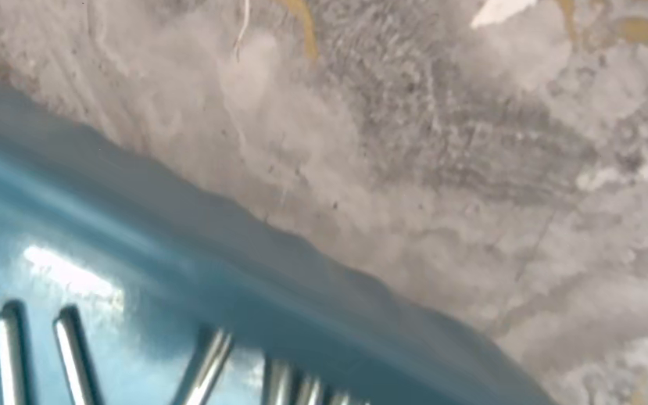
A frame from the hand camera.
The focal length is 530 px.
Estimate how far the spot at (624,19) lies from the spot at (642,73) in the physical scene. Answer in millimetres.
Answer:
10
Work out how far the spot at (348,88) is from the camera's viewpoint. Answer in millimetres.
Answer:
111
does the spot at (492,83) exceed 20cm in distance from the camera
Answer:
No
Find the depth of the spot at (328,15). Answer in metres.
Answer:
0.107
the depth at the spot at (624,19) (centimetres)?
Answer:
11.5
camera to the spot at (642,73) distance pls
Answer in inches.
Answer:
4.6
